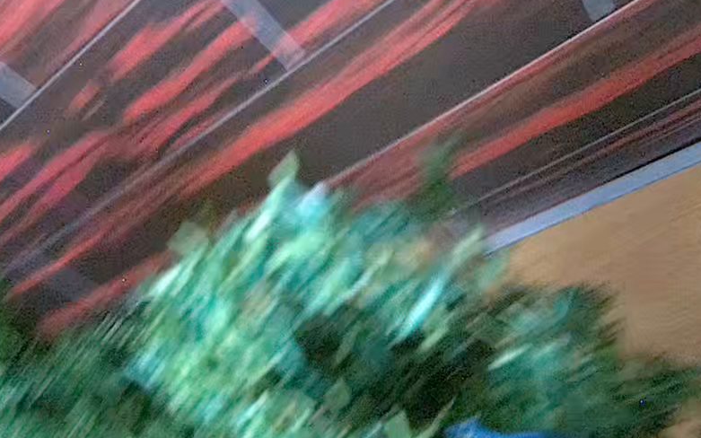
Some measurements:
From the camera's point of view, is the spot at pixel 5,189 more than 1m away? No.
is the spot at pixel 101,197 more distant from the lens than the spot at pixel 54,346 Yes.
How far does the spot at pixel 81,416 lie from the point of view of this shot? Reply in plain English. 0.463m or so.
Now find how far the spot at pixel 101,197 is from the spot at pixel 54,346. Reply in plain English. Roughly 0.231m in a straight line.
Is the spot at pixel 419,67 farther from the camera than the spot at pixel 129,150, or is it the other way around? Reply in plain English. The spot at pixel 129,150 is further away.
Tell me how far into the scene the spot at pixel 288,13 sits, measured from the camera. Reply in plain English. I'd estimate 0.493m.
